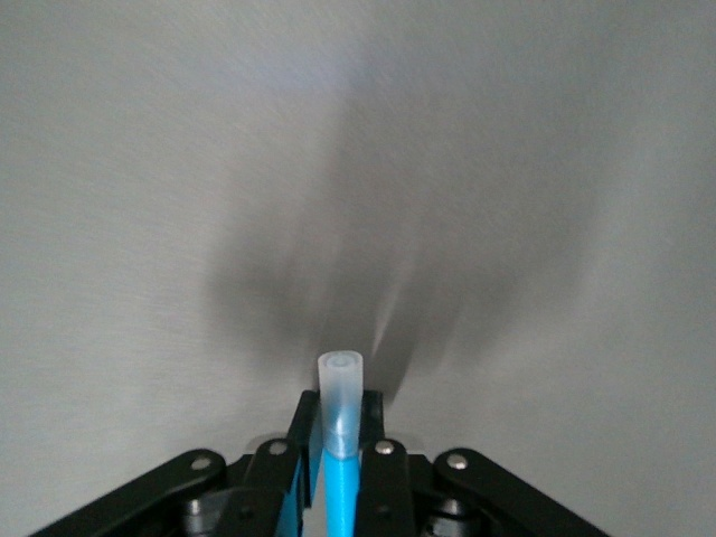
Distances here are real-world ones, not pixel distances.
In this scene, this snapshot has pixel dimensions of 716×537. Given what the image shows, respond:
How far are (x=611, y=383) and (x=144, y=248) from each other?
18.8 cm

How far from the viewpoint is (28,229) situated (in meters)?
0.137

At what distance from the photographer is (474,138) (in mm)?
148

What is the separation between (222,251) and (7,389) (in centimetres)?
9.0

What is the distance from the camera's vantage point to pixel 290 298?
0.504ft

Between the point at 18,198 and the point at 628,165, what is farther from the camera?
the point at 628,165

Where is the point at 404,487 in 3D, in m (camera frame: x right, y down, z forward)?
(0.009, 0.048, 0.095)

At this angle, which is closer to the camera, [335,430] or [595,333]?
[335,430]

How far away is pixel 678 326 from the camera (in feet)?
0.580

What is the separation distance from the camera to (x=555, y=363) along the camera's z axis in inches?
6.83

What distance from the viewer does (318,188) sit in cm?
14.6

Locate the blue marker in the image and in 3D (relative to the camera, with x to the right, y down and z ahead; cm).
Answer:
(341, 449), at (-0.7, 6.1, 14.6)

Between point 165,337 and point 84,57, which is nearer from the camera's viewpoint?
point 84,57

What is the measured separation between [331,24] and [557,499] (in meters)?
0.211

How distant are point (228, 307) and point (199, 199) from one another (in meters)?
0.038

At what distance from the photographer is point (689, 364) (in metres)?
0.182

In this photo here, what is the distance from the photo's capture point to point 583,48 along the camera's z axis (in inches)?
5.71

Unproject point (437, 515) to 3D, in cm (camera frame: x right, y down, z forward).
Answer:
(1.9, 6.1, 10.7)
